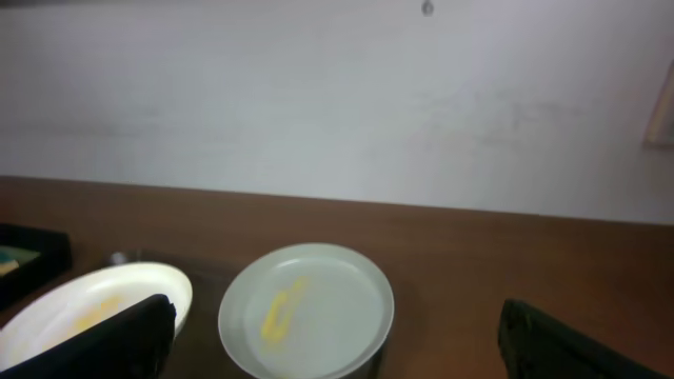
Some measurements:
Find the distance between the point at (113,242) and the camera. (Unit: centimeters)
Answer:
Approximately 55 cm.
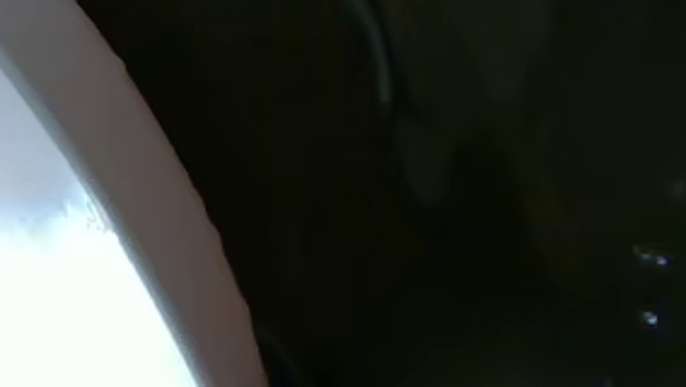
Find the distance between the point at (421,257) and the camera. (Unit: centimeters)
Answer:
Approximately 8 cm.
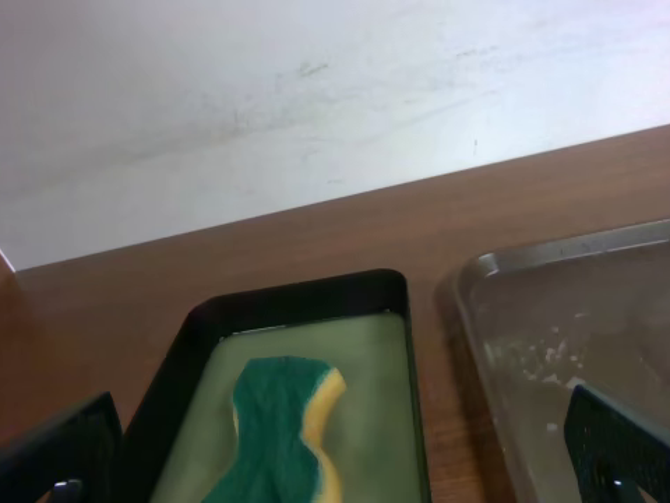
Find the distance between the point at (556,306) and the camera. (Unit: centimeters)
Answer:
Approximately 34 cm.
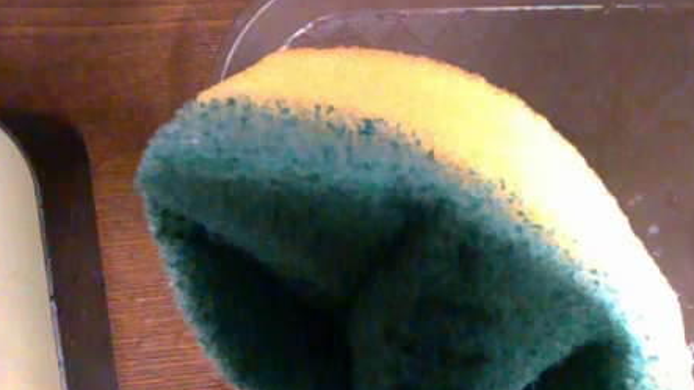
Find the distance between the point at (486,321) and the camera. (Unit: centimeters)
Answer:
Approximately 6 cm.
